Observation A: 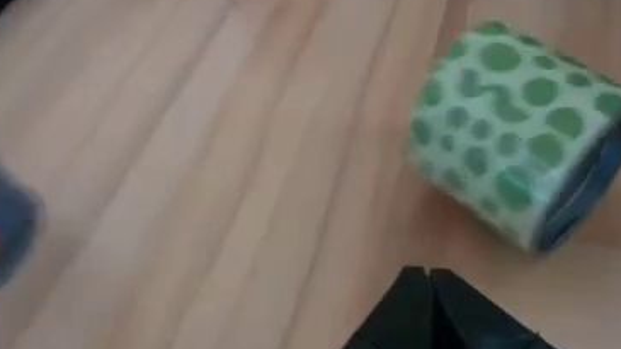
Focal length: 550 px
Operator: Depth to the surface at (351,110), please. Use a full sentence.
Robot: From the lens, the surface at (351,110) is about 253 mm away.
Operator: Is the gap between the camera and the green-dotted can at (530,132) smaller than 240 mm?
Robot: Yep
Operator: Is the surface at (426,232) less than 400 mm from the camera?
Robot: Yep
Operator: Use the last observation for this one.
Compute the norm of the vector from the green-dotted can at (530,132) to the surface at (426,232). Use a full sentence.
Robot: A straight line from the green-dotted can at (530,132) to the surface at (426,232) would be 64 mm long.
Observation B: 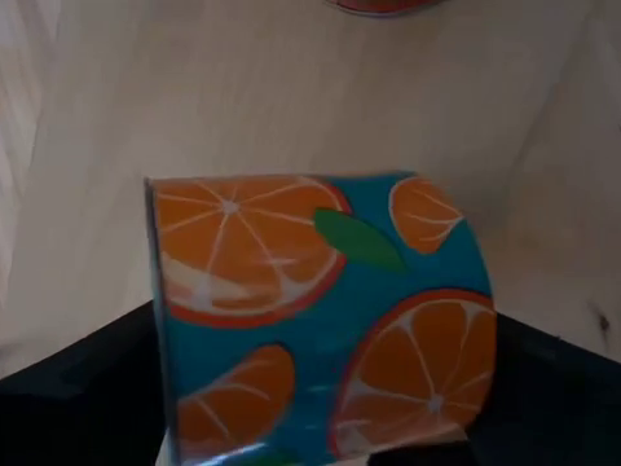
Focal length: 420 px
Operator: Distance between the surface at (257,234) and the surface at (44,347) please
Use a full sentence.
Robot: A straight line from the surface at (257,234) to the surface at (44,347) would be 197 mm long.
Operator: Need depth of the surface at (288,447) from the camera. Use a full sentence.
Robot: Measured from the camera, the surface at (288,447) is 70 mm away.
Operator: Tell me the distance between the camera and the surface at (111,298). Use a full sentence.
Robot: The surface at (111,298) sits 188 mm from the camera.
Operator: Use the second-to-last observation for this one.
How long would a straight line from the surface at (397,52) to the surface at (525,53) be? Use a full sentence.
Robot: distance from the surface at (397,52) to the surface at (525,53) is roughly 109 mm
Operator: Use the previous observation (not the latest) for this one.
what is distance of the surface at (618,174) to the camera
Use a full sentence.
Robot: Seen from the camera, the surface at (618,174) lies at a depth of 205 mm.
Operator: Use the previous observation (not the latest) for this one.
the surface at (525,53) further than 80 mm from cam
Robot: Yep
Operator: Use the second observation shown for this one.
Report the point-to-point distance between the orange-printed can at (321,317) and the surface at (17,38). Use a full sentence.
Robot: The straight-line distance between the orange-printed can at (321,317) and the surface at (17,38) is 521 mm.
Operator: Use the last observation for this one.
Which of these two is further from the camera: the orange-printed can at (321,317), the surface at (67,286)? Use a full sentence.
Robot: Comparing how far the orange-printed can at (321,317) and the surface at (67,286) are from the camera, the farther is the surface at (67,286).
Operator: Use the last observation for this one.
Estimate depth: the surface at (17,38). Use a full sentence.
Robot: The distance from the camera to the surface at (17,38) comes out to 420 mm.
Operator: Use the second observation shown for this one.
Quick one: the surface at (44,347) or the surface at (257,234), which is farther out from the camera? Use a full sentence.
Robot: As for the surface at (257,234) and the surface at (44,347), the farther away is the surface at (44,347).
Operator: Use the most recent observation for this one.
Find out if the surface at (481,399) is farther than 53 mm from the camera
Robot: Yep
